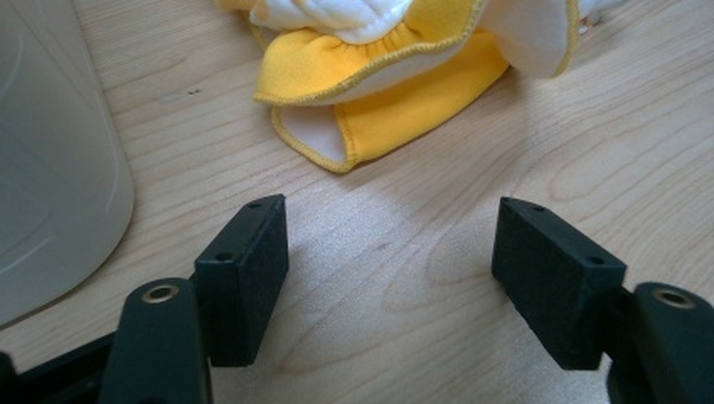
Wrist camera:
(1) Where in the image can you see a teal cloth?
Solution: I don't see any teal cloth in this image.
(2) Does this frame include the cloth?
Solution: Yes
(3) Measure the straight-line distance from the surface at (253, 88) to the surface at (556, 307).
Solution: 12.6cm
